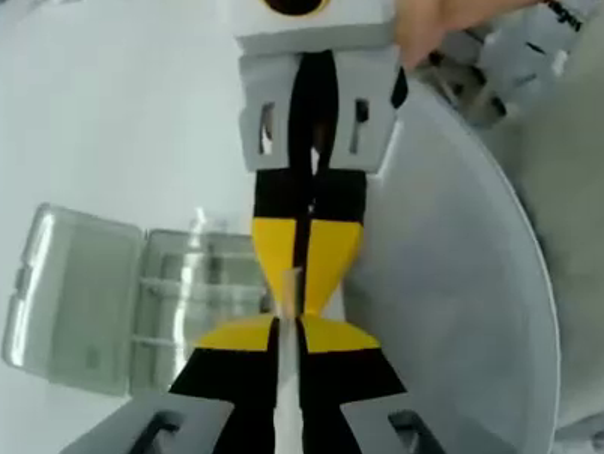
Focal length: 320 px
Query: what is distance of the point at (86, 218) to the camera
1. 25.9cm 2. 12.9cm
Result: 1. 25.9cm
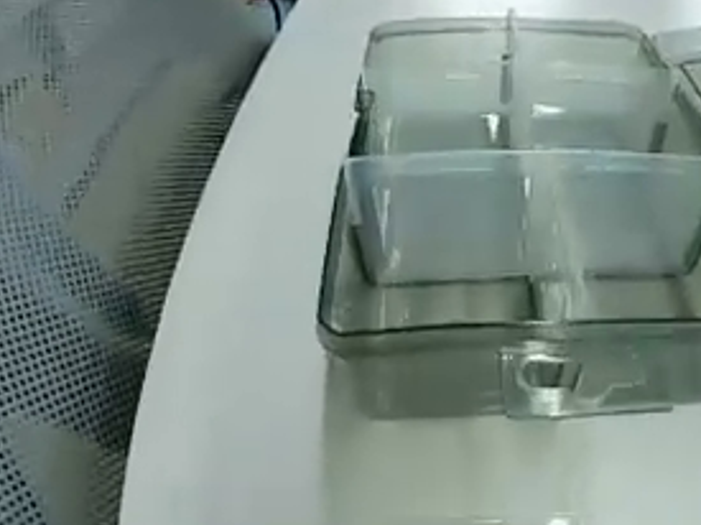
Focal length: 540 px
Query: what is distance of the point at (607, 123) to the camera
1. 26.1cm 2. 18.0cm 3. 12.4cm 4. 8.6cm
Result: 2. 18.0cm
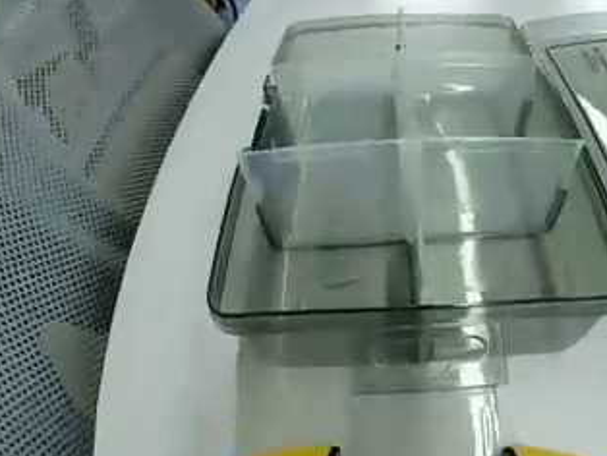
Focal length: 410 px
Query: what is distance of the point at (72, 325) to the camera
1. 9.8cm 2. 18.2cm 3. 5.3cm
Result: 2. 18.2cm
